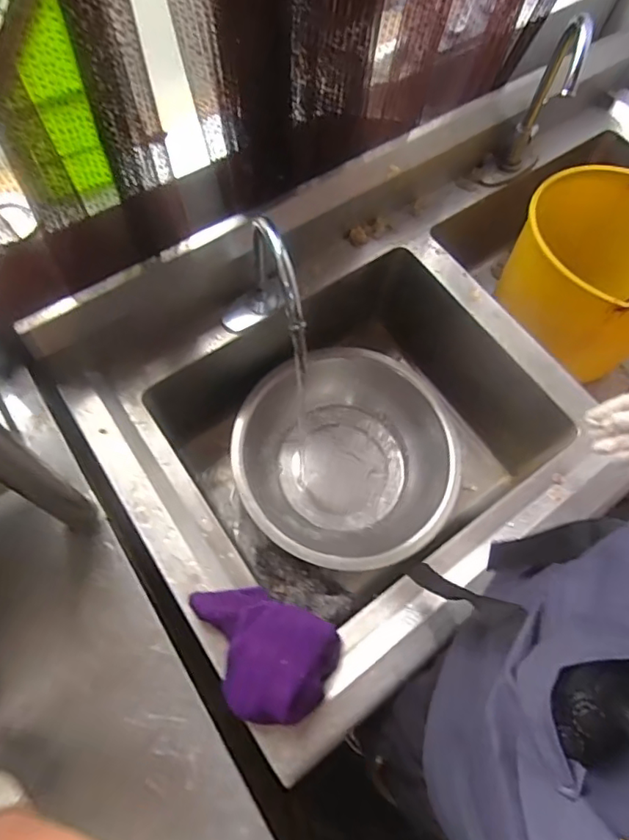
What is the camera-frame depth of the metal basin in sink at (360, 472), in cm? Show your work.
Edge pixels: (230, 460), (462, 460)
Real size across the line of sight ~ 40.2 cm
Size in pixels = 462 - 230 = 232 px
Focal length ~ 560 px
Distance from the camera = focal length * real size / size in pixels = 560 * 40.2 / 232 = 97.0 cm
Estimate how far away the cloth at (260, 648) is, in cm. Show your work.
Edge pixels: (191, 594), (319, 704)
Real size across the line of sight ~ 18.7 cm
Size in pixels = sqrt((319 - 191)**2 + (704 - 594)**2) = 169 px
Distance from the camera = focal length * real size / size in pixels = 560 * 18.7 / 169 = 62.0 cm
